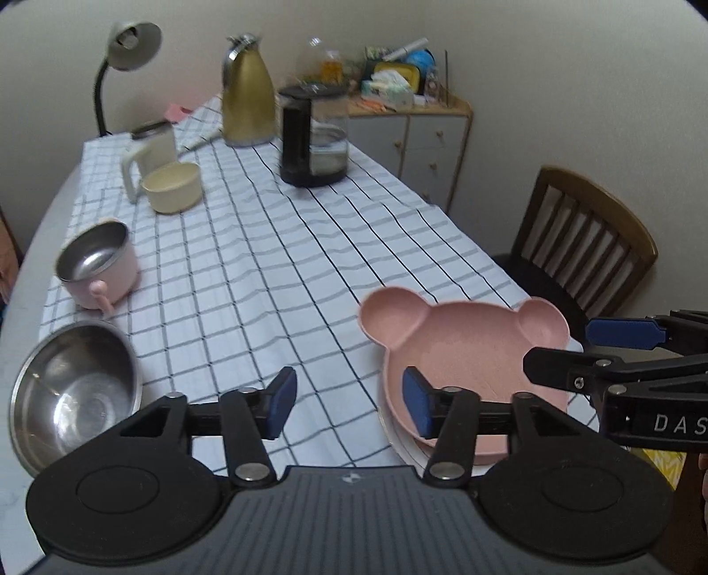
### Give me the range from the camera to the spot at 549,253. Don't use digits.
Thirty-six inches

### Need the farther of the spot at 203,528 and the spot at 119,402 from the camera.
The spot at 119,402

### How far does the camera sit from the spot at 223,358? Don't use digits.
Thirteen inches

